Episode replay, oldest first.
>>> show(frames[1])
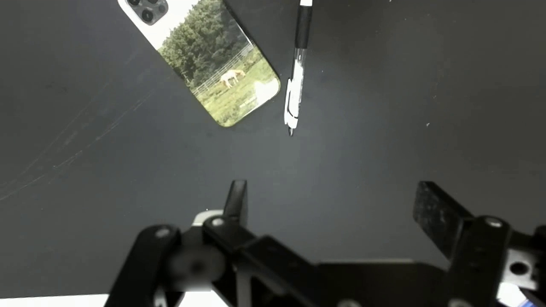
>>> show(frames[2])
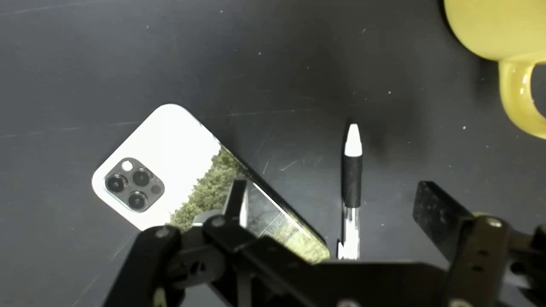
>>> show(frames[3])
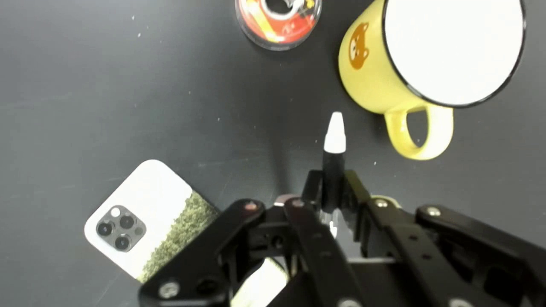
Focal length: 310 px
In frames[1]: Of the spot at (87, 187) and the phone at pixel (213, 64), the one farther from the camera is the spot at (87, 187).
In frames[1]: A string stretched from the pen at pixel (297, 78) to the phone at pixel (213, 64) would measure 7.9 cm.
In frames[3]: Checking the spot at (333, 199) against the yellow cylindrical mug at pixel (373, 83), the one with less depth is the spot at (333, 199).
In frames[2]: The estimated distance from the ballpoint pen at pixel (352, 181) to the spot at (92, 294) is 19.2 cm.
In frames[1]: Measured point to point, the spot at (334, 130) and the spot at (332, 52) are 7.8 cm apart.
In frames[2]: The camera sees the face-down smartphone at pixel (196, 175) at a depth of 18.8 cm.
